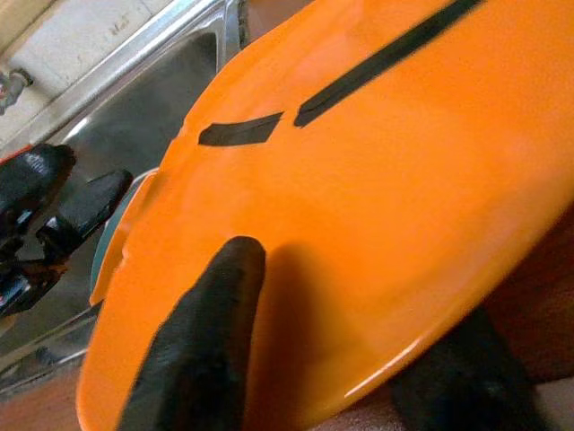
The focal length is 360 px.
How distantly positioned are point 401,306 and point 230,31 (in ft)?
1.220

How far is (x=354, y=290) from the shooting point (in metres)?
0.081

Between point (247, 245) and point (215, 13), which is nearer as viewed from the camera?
point (247, 245)

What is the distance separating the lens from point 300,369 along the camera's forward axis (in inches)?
2.98

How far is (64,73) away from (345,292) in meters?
0.657

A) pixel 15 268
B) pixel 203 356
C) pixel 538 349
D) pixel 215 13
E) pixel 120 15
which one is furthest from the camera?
pixel 120 15

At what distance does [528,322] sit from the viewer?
85 millimetres

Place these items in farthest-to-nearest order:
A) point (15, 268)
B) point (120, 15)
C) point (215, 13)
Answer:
point (120, 15)
point (215, 13)
point (15, 268)

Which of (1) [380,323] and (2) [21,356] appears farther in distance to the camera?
(2) [21,356]

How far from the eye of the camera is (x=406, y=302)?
0.071 metres

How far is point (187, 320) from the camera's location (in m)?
0.067

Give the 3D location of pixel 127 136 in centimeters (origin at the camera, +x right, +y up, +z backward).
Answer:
(-24.1, 11.4, -54.6)

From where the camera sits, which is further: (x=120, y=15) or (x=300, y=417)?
(x=120, y=15)

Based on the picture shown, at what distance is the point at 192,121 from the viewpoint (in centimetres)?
26.8

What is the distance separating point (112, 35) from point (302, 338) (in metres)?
0.603

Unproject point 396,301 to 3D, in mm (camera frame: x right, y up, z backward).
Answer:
(22, -18, -72)

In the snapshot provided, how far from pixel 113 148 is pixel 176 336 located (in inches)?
21.92

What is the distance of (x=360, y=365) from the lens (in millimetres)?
68

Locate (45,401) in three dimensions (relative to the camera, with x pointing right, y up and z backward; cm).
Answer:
(-12.8, -10.1, -19.1)

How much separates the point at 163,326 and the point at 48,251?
21.6cm

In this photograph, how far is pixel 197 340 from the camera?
63 mm

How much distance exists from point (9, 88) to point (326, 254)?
25.22 inches

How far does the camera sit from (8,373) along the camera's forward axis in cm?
22.9
